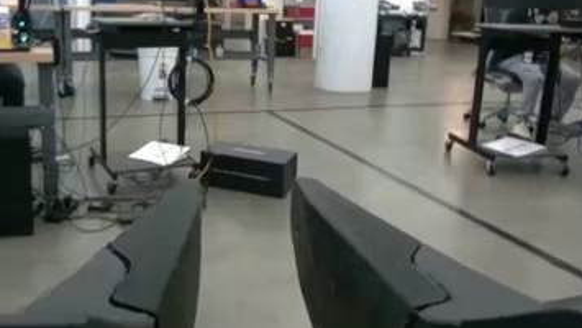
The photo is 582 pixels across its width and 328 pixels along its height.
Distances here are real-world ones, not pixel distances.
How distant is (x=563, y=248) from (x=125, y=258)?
304.2 centimetres

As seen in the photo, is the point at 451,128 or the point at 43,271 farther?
the point at 451,128

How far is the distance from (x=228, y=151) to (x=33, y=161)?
115.0cm

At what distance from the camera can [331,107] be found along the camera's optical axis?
5.482 metres

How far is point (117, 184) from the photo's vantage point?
294.8 centimetres

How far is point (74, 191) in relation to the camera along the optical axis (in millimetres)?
2852

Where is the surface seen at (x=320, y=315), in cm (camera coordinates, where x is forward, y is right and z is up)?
(10.1, 0.5, -2.7)

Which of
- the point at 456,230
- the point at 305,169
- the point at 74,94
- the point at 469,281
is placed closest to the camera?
the point at 469,281

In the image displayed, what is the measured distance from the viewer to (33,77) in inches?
107.68

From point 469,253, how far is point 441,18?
15.480 ft

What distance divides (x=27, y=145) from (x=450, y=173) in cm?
268.0

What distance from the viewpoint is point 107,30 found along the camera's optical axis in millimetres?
2711

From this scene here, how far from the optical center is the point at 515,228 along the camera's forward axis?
9.812ft

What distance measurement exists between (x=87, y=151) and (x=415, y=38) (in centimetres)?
458.8

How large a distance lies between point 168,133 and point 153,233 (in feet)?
12.477

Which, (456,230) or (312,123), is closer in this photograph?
(456,230)

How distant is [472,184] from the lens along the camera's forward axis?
3593 mm

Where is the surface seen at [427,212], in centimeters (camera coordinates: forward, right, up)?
(312.2, 72.7, -25.6)

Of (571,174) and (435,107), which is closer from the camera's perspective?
(571,174)

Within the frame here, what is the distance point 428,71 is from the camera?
680.0 cm

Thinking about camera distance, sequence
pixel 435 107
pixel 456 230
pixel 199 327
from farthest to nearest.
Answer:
1. pixel 435 107
2. pixel 456 230
3. pixel 199 327

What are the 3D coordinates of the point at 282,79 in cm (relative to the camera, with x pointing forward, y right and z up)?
(645.9, -11.5, 102.1)

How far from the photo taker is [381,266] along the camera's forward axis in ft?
0.250
